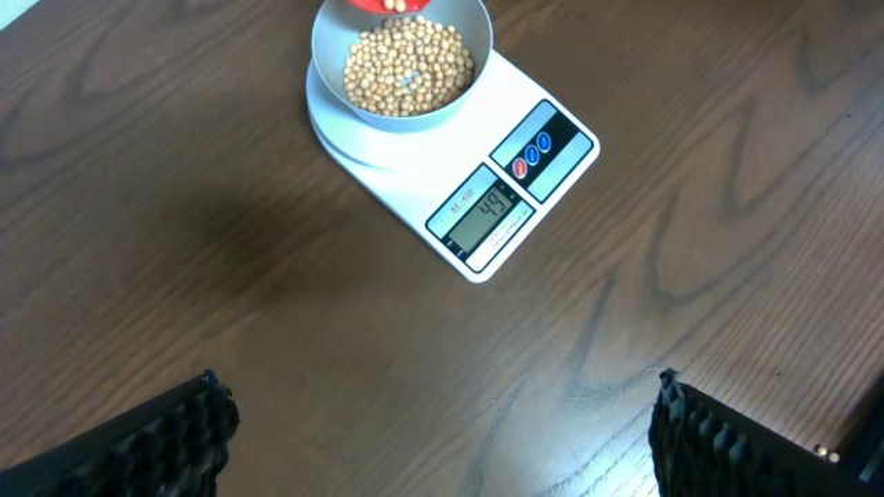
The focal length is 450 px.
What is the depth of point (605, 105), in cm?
37.9
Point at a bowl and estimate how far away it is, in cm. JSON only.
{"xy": [339, 39], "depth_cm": 32.3}
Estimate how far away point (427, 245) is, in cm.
35.2
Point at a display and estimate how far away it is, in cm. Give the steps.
Position in the image: (492, 206)
Opposite edges: (457, 244), (503, 195)
Span in pixels = √((503 − 457)² + (244 − 195)²) = 67 px
True span ≈ 5.2 cm
Distance from the camera = focal length × true span ÷ span in pixels = 450 × 5.2 ÷ 67 = 34.9 cm
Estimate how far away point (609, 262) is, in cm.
35.0
